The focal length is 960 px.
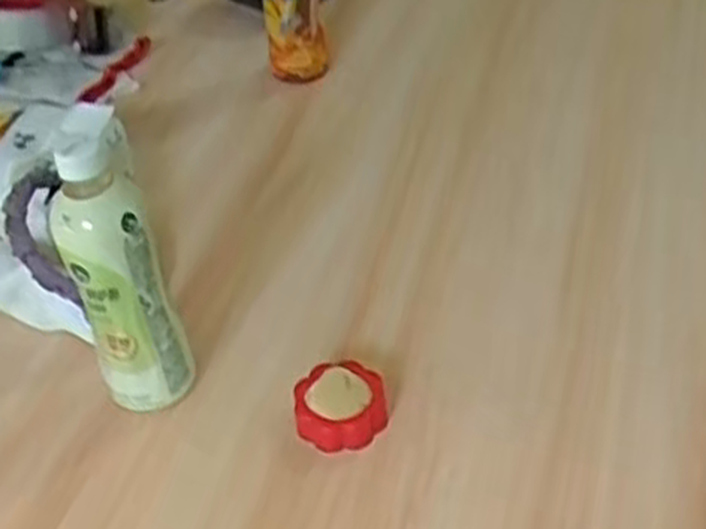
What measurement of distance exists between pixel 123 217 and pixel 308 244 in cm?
29.8

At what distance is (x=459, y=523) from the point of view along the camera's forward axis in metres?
0.613

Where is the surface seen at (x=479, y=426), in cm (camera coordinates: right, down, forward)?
(8.8, 11.3, 66.6)

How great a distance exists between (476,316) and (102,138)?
379mm

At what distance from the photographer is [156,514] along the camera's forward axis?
0.637 metres

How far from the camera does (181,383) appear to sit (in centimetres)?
70.2

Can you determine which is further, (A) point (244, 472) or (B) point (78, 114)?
(B) point (78, 114)

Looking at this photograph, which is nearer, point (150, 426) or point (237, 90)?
point (150, 426)

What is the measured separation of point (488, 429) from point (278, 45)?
0.533 metres

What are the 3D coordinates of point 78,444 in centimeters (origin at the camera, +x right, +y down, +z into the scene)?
(-19.5, 12.8, 68.4)

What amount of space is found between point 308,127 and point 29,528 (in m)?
0.554

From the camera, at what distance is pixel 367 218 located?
3.431 feet

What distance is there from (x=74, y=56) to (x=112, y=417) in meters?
0.549

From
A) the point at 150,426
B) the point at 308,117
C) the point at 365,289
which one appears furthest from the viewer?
the point at 308,117

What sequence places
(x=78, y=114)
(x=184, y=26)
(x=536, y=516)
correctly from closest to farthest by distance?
1. (x=536, y=516)
2. (x=78, y=114)
3. (x=184, y=26)

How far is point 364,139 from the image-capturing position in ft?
3.472

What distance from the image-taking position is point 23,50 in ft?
3.619

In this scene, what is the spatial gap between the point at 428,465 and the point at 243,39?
62.8cm

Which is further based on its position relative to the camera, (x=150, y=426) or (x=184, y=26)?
(x=184, y=26)

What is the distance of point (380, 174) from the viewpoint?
1.084 meters

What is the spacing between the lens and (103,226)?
0.606 m

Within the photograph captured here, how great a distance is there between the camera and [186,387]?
2.310ft

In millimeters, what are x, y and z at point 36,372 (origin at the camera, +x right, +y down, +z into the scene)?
(-244, 84, 743)
